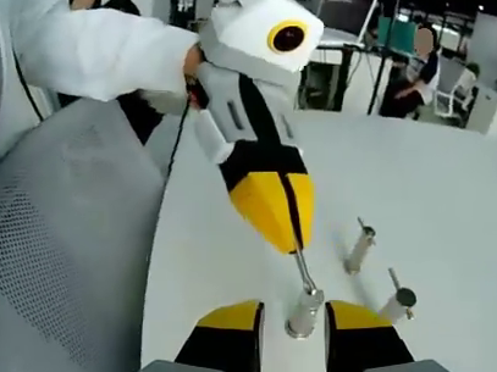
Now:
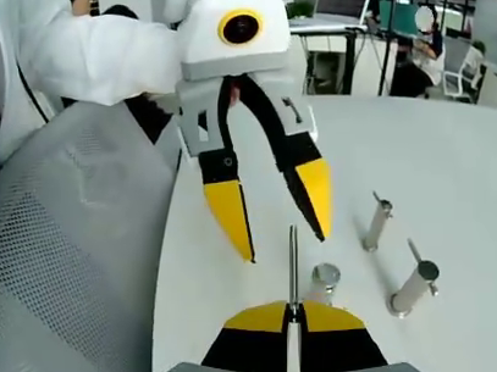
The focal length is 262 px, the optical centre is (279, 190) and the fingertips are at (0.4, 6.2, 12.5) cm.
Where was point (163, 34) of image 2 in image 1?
[161, 31]
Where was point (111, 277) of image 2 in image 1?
[96, 278]
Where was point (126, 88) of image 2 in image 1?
[121, 84]
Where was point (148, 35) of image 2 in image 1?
[146, 31]
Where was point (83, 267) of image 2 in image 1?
[71, 268]
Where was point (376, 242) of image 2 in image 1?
[359, 265]
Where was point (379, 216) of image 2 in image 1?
[362, 242]
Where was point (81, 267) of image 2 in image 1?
[69, 268]
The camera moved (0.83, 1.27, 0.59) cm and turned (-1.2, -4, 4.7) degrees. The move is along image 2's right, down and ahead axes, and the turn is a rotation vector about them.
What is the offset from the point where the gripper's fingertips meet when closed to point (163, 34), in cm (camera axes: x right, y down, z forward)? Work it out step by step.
Match in image 1: (161, 31)
Lens distortion: too large to triangulate
Depth by eye ≈ 20.2 cm
Right of the camera ≈ -11.3 cm
Down from the camera ≈ -15.1 cm
Offset = (right, down, depth) - fingertips = (-11.3, -15.1, 20.2) - (0.4, 6.2, 12.5) = (-11.7, -21.3, 7.7) cm
Would the fingertips close on that exact spot? no
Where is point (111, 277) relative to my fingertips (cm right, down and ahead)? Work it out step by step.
Match in image 1: (96, 278)
Lens distortion: too large to triangulate
Depth by eye ≈ 21.3 cm
Right of the camera ≈ -17.0 cm
Down from the camera ≈ 8.8 cm
Offset = (right, down, depth) - fingertips = (-17.0, 8.8, 21.3) - (0.4, 6.2, 12.5) = (-17.4, 2.6, 8.8) cm
Would the fingertips close on that exact spot? no
